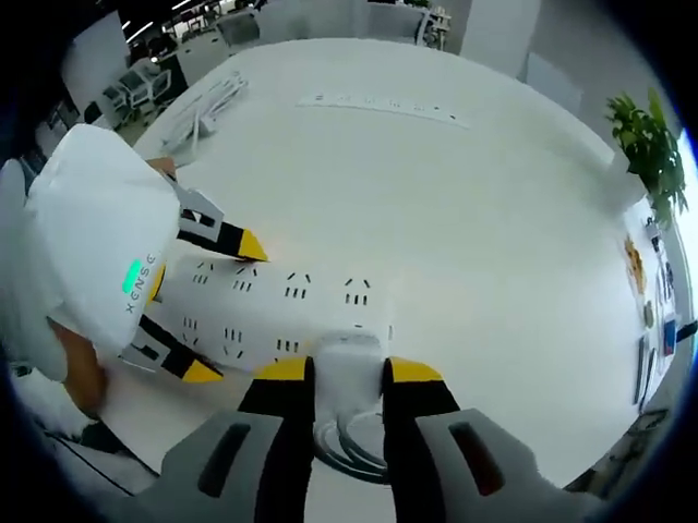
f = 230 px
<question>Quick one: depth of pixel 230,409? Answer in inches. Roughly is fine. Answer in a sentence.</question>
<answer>I'd estimate 6 inches.</answer>
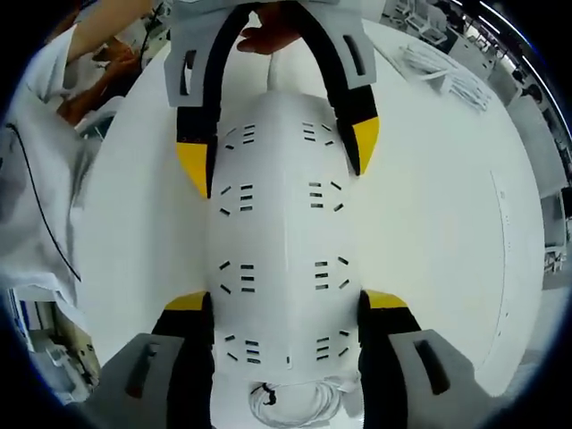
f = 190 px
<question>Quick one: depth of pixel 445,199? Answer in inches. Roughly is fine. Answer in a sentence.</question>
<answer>I'd estimate 5 inches.</answer>
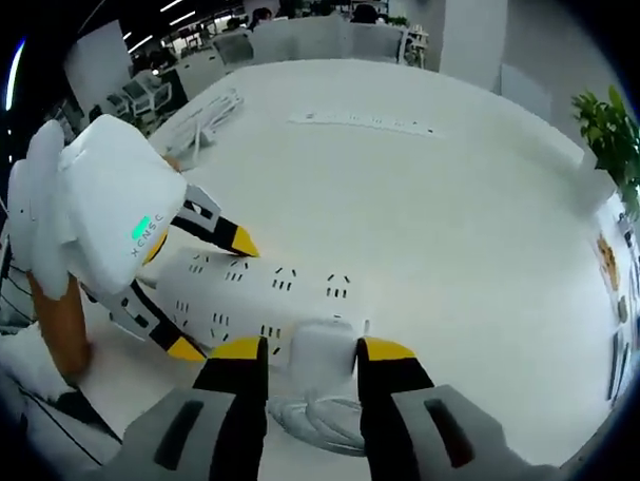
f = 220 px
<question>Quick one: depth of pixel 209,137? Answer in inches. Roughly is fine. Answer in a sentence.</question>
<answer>I'd estimate 14 inches.</answer>
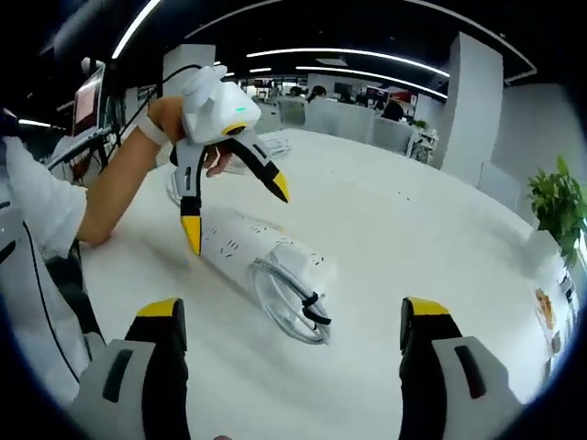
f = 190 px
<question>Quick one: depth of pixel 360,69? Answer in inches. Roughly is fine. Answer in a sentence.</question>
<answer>I'd estimate 144 inches.</answer>
